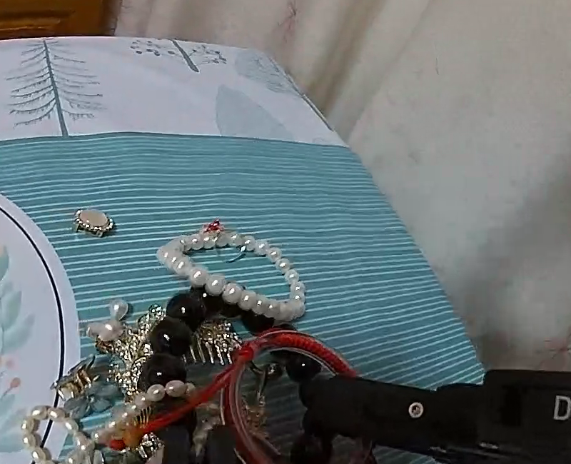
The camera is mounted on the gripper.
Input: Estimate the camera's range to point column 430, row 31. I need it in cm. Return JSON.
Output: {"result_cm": 28.0}
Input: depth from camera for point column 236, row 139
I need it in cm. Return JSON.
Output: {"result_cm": 29.2}
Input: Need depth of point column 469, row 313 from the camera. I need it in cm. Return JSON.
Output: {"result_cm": 29.8}
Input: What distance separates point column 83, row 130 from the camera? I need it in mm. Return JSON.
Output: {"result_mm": 238}
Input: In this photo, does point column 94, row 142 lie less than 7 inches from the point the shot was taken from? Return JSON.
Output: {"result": false}
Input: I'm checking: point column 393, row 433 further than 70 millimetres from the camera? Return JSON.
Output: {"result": true}
